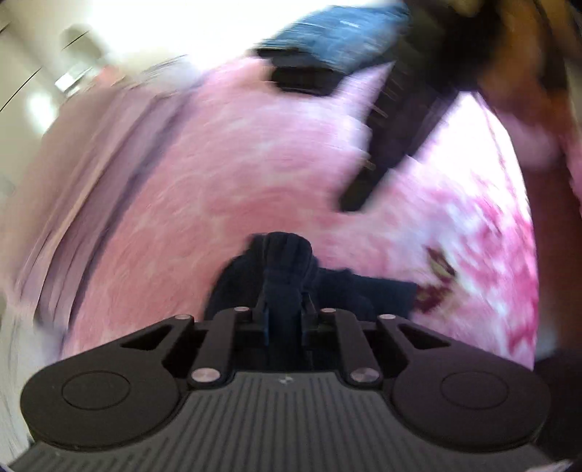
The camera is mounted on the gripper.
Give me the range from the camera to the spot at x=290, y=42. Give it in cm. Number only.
43.5

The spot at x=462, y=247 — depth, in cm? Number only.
21.3

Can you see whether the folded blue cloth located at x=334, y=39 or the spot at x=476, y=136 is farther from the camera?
folded blue cloth located at x=334, y=39

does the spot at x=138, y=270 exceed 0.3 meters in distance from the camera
Yes.

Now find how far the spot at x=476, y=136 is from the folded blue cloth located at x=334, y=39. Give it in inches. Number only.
13.3

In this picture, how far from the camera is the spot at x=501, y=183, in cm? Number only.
21.8

